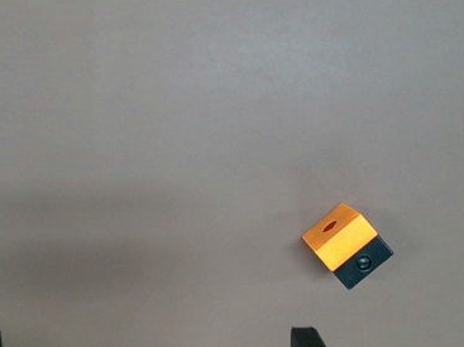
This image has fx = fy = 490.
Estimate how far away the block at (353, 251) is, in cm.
61.2
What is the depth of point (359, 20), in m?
0.626
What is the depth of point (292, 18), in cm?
62.8
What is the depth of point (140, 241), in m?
0.665
